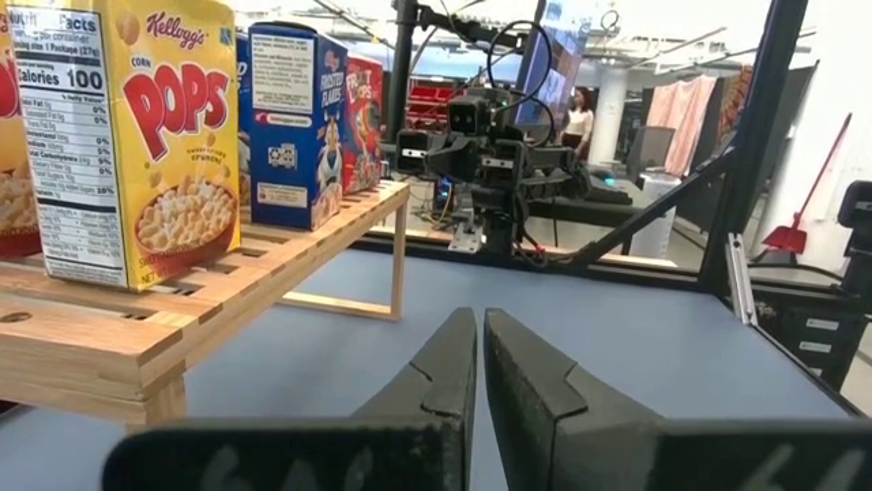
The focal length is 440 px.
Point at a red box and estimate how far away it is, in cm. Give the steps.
Pixel: (361, 154)
Opposite edges: (361, 190), (363, 58)
Size in the image = sqrt((363 - 361)**2 + (190 - 58)**2) = 132 px
Actual size ~ 11.2 cm
Depth = focal length * actual size / size in the image = 440 * 11.2 / 132 = 37.3 cm
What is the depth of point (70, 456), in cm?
30.1
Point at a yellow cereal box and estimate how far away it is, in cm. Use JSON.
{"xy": [128, 60], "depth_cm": 15.5}
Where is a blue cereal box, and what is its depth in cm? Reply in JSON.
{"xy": [297, 59], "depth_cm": 25.3}
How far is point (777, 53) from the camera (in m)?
0.614
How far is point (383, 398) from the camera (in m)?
0.063
